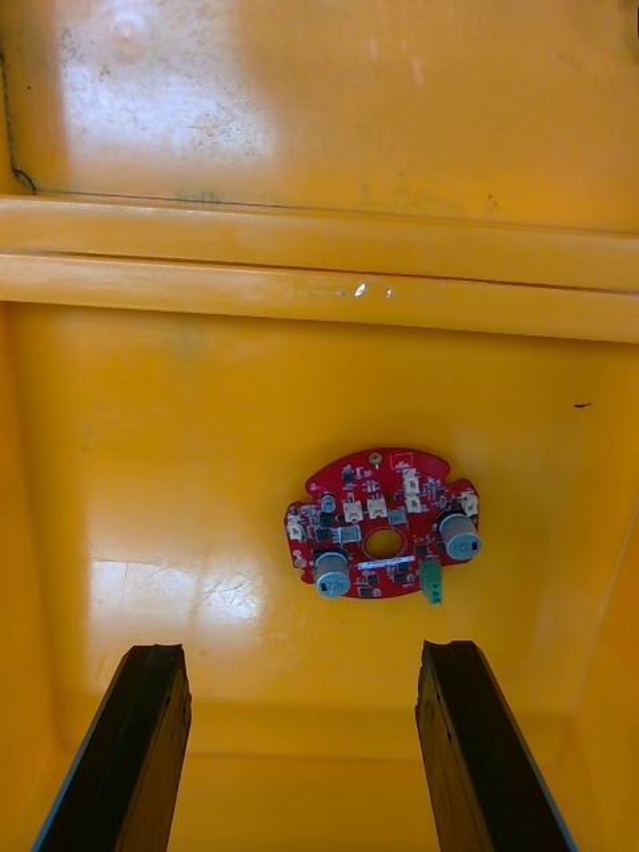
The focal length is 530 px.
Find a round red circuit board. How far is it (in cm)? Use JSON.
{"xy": [381, 522], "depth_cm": 24.9}
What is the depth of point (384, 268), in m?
0.16
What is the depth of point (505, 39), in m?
0.20
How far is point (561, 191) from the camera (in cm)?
21.2
